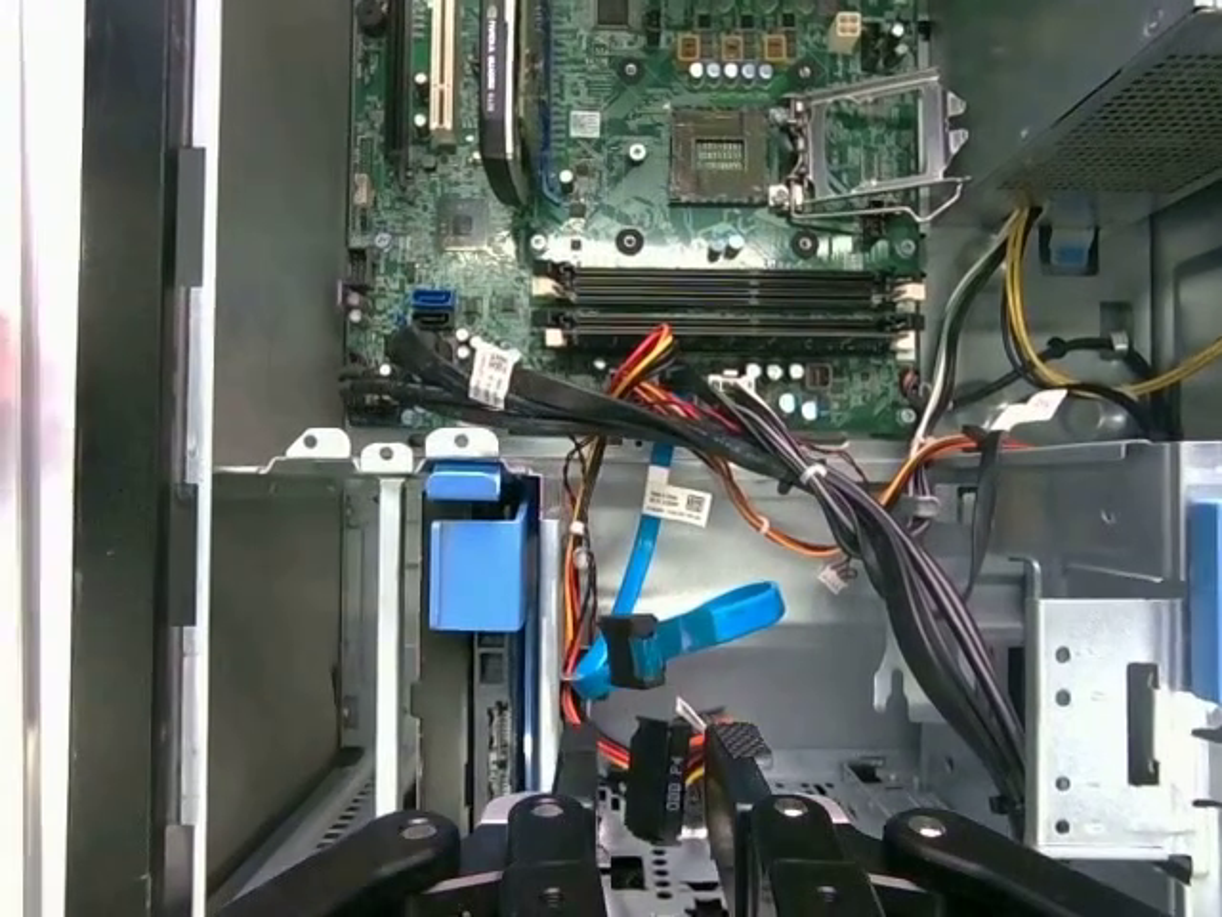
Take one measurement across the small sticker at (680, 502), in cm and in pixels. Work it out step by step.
Actual size ≈ 2.4 cm
Opposite edges: (646, 494), (709, 510)
Size in pixels = √((709 − 646)² + (510 − 494)²) = 65 px
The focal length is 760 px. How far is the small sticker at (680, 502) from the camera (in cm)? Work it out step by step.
Distance = focal length × actual size / size in pixels = 760 × 2.4 / 65 = 28.1 cm
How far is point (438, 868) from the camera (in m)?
0.100
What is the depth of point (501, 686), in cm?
18.3
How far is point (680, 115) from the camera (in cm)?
32.1
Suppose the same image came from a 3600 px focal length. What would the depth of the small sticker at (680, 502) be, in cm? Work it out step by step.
Distance = focal length × actual size / size in pixels = 3600 × 2.4 / 65 = 132.9 cm
